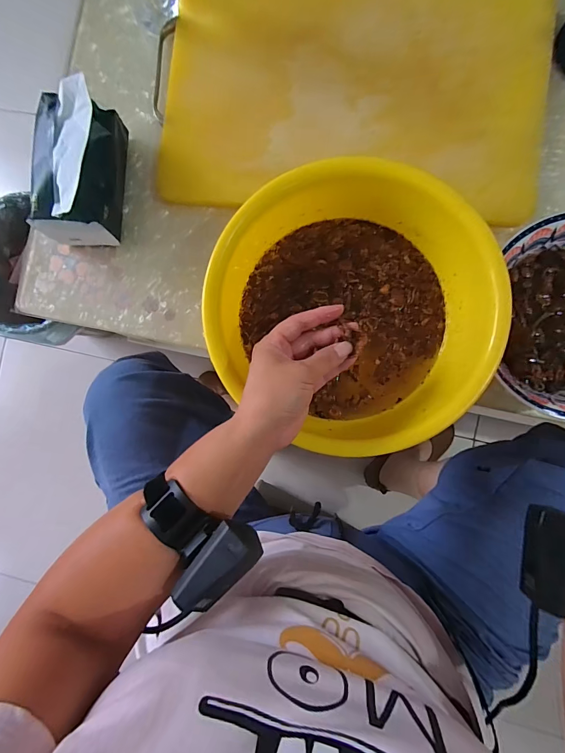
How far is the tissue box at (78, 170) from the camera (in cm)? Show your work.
Opposite edges: (82, 74), (72, 246)
Real size: about 20.4 cm
Apparent size = sqrt((82 - 72)^2 + (246 - 74)^2) = 172 px
Focal length: about 360 px
Depth = focal length * real size / apparent size = 360 * 20.4 / 172 = 42.7 cm
